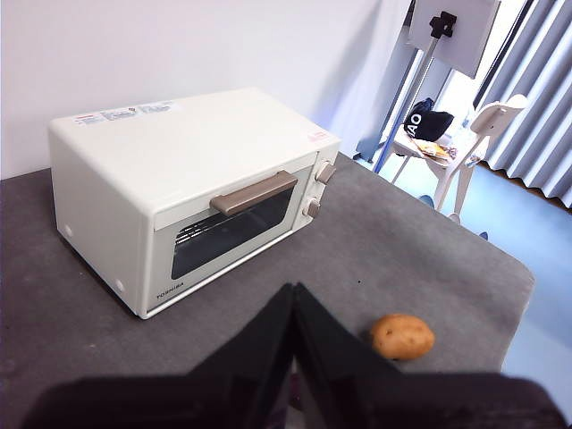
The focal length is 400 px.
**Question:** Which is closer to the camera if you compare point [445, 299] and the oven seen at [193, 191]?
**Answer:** the oven seen at [193, 191]

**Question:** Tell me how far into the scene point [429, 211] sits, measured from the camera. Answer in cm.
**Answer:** 95.2 cm

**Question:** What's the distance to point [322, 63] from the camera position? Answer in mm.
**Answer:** 1215 mm

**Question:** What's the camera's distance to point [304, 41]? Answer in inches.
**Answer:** 42.8 in

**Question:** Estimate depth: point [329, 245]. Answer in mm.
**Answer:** 760 mm

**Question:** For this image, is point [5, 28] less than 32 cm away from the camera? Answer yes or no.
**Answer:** no

